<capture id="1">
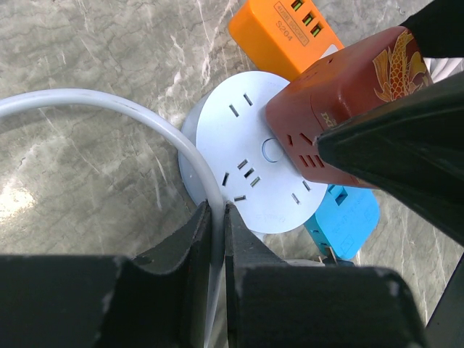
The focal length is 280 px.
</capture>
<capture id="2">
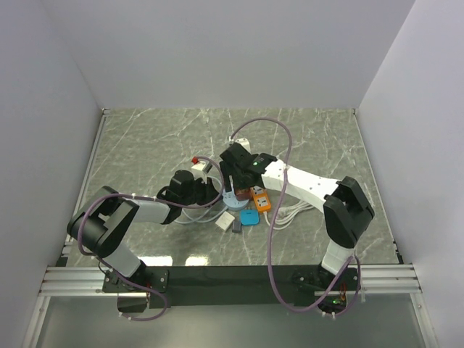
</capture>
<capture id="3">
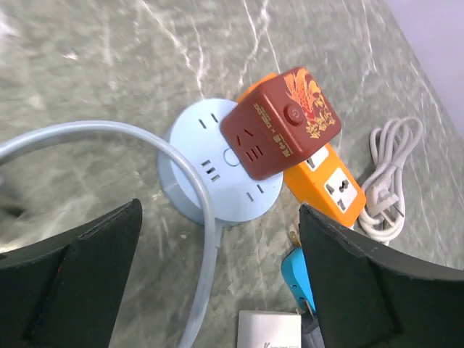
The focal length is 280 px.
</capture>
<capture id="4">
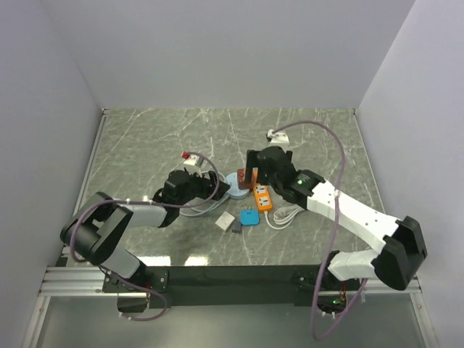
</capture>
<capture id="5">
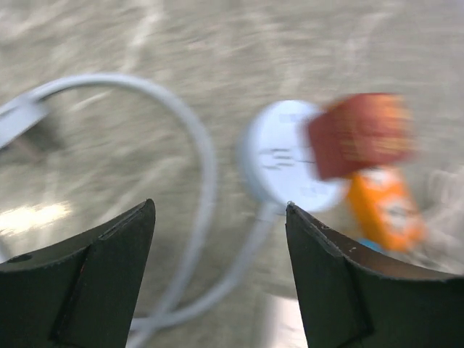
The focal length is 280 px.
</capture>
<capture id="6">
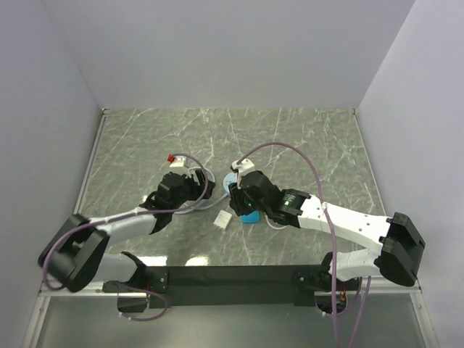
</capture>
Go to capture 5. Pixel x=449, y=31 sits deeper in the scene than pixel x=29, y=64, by 11.9 inches.
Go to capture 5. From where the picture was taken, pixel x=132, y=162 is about 8.3 inches away.
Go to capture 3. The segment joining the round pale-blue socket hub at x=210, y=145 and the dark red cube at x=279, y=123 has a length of 2.3 inches.
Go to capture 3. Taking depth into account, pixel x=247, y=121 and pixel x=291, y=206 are 4.6 inches apart.
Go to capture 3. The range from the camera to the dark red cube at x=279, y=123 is 6.8 inches.
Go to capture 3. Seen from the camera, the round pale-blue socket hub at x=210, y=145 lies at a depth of 8.4 inches.
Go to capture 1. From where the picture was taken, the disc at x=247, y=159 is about 6.4 inches away.
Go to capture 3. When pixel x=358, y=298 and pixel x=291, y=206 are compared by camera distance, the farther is pixel x=291, y=206.
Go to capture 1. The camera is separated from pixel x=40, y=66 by 5.6 inches.
